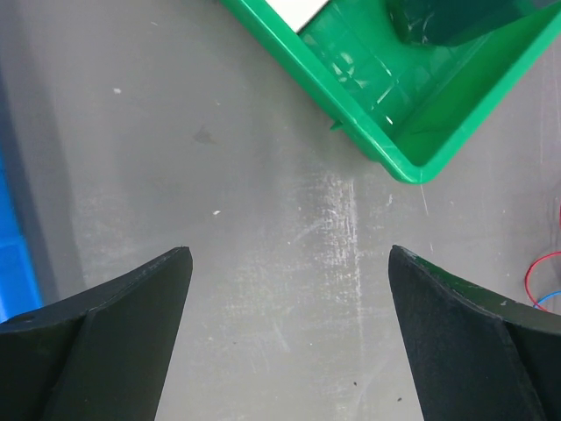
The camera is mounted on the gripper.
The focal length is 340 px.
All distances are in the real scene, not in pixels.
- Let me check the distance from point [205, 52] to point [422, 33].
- 15.3 cm
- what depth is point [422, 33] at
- 24.0 cm
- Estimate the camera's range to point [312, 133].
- 26.1 cm
